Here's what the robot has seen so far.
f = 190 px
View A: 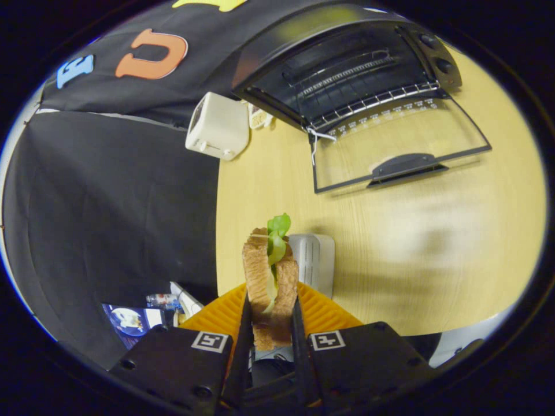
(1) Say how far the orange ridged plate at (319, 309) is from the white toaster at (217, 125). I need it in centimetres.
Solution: About 46.5 centimeters apart.
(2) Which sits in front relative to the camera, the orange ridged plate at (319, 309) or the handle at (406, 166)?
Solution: The orange ridged plate is closer to the camera.
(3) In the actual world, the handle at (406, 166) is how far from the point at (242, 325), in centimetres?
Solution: 23.2 centimeters or so.
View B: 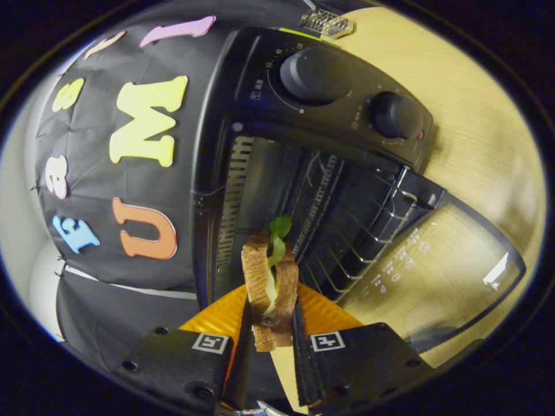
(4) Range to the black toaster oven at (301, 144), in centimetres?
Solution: Depth: 10.7 centimeters.
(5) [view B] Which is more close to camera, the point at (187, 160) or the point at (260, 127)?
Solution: The point at (260, 127) is in front.
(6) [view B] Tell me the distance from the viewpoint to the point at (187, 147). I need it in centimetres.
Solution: That's 51.2 centimeters.
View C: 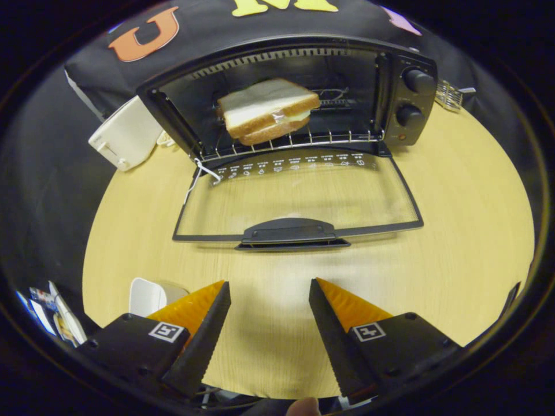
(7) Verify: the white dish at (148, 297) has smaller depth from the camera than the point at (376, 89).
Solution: Nope.
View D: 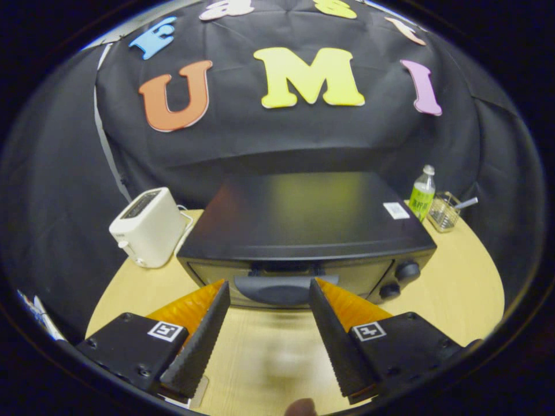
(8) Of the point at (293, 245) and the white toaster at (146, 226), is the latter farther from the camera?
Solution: Yep.
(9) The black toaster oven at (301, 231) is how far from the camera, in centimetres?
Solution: Estimated at 20.7 centimeters.
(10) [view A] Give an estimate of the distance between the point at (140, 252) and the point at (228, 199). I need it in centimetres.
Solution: ~65.9 centimeters
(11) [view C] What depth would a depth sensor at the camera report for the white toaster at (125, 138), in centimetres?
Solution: About 27.7 centimeters from the camera.
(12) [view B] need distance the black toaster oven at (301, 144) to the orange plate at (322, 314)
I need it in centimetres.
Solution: About 11.5 centimeters apart.
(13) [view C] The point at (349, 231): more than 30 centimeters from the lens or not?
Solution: Nope.
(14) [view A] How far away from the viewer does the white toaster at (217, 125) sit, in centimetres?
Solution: The white toaster at (217, 125) sits about 40.2 centimeters away.
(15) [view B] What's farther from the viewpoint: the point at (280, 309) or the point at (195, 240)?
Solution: The farther one is the point at (195, 240).
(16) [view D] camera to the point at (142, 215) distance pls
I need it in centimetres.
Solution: It's roughly 33.0 centimeters from the lens.
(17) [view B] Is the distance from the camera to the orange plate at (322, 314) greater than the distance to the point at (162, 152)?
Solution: Nope.
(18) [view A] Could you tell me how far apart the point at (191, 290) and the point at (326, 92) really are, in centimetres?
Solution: Just about 118.4 centimeters.
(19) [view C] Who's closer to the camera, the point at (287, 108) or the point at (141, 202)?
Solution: Going with the point at (287, 108).
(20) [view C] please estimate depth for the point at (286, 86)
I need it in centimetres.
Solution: The point at (286, 86) sits about 18.8 centimeters away.
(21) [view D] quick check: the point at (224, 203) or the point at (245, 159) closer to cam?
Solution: Should be the point at (224, 203).
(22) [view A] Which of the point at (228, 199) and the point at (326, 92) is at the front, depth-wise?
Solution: That's the point at (326, 92).
